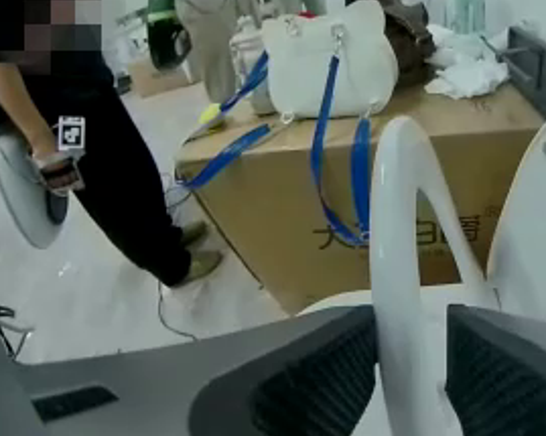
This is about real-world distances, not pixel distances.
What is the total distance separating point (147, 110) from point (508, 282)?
142.96 inches

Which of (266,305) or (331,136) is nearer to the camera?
(331,136)

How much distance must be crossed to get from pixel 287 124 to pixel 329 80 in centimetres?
14.2

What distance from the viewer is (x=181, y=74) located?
11.122 feet

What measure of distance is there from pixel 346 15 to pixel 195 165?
0.387 metres

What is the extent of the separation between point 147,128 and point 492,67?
2993 mm

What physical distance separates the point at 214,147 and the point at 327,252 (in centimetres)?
33.3

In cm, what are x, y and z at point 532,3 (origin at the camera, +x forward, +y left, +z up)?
(51.7, -68.4, 60.7)

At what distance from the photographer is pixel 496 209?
1.565 feet

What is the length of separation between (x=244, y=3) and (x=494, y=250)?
1.377m

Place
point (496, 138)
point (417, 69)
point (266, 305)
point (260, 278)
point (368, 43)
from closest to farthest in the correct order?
point (496, 138) < point (368, 43) < point (417, 69) < point (260, 278) < point (266, 305)

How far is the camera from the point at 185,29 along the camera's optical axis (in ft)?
4.166

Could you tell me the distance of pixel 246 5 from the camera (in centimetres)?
122.6

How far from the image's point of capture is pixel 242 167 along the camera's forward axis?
58.9 cm

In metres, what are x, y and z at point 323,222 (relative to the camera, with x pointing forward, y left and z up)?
(0.642, -0.101, -0.010)

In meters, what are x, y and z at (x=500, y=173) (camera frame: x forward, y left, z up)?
(0.417, -0.371, 0.063)

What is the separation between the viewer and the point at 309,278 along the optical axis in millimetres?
833

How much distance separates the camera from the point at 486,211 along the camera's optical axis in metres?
0.488

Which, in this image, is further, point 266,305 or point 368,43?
point 266,305

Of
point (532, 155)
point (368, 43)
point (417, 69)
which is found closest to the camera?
point (532, 155)

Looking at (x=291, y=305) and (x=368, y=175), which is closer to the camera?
(x=368, y=175)

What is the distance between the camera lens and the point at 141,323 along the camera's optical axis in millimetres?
1371

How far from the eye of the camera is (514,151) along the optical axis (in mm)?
377
